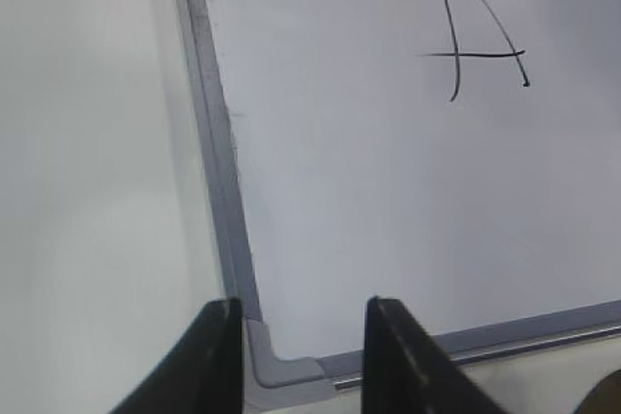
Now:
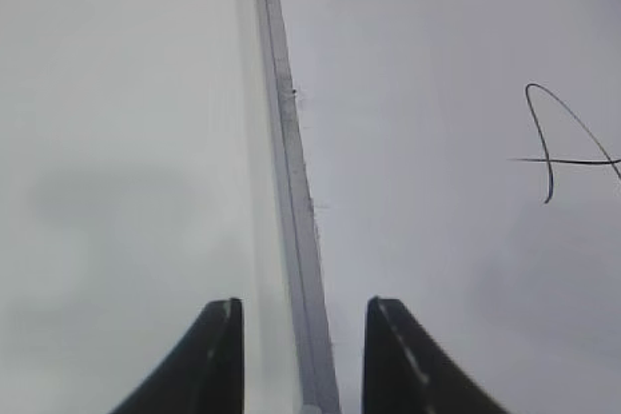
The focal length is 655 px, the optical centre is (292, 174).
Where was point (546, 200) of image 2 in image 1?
[452, 98]
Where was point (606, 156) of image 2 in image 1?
[511, 48]
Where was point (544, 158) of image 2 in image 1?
[453, 52]
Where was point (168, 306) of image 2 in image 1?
[91, 226]
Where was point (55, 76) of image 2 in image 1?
out of view
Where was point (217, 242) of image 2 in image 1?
[133, 157]
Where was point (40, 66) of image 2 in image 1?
out of view
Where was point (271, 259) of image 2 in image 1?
[190, 172]
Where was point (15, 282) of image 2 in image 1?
out of view
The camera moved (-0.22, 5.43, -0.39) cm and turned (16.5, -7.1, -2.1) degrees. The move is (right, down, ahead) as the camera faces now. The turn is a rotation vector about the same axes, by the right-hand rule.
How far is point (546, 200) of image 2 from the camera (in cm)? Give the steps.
In image 1: (452, 98)
Lens distortion: small
Without the rotation = (452, 98) rotated by (-16.5, 7.1, 2.1) degrees = (543, 297)
Parallax in y = 297 - 200 = 97 px
Pixels from centre = 297 - 174 = 123 px
Depth = (focal length * move down - pixels from centre * move ahead) / parallax = (655 * 5.43 - 123 * (-0.39)) / 97 = (3556.65 - (-47.97)) / 97 = 3604.62 / 97 = 37.2 cm
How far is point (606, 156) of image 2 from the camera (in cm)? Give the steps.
In image 1: (511, 48)
Lens distortion: small
Without the rotation = (511, 48) rotated by (-16.5, 7.1, 2.1) degrees = (604, 247)
Parallax in y = 247 - 156 = 91 px
Pixels from centre = 247 - 174 = 73 px
Depth = (focal length * move down - pixels from centre * move ahead) / parallax = (655 * 5.43 - 73 * (-0.39)) / 91 = (3556.65 - (-28.47)) / 91 = 3585.12 / 91 = 39.4 cm
